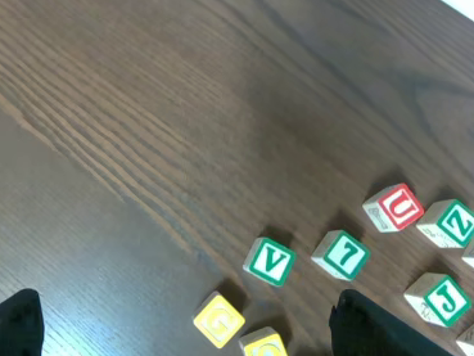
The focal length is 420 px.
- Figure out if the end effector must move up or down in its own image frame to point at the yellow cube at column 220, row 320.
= down
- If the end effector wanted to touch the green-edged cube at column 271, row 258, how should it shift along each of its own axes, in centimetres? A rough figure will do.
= right: 7, down: 14, forward: 20
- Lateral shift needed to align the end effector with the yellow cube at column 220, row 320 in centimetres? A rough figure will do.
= right: 3
